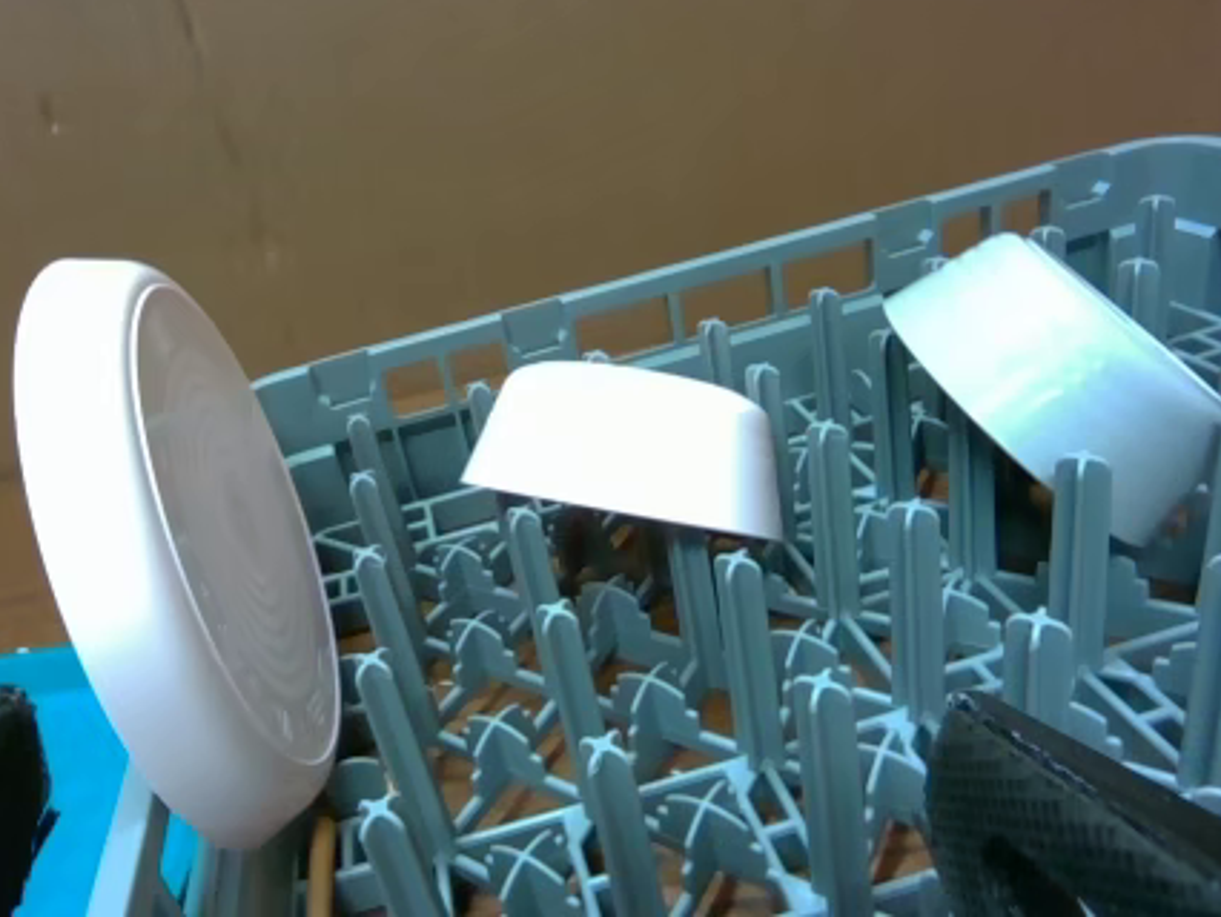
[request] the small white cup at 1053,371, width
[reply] My estimate is 2.1 in.
